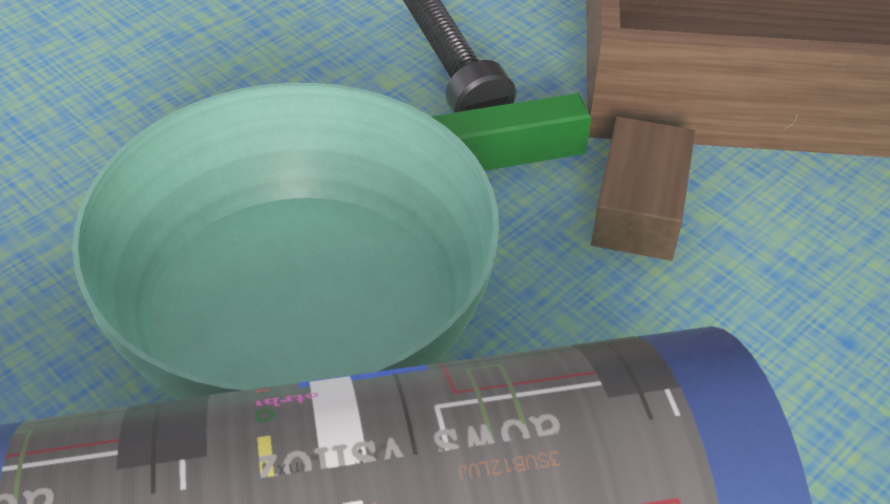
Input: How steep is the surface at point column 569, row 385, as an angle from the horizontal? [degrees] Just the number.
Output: 16
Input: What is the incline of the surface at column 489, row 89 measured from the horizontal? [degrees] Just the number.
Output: 90
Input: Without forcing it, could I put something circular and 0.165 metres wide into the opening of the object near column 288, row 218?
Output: no
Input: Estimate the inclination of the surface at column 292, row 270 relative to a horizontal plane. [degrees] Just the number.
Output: 0
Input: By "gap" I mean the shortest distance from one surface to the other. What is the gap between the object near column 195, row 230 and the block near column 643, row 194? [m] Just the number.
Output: 0.035
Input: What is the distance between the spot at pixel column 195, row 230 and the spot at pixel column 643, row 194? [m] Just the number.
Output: 0.115
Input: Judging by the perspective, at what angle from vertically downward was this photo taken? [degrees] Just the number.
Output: 42
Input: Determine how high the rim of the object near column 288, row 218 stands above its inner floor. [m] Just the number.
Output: 0.029
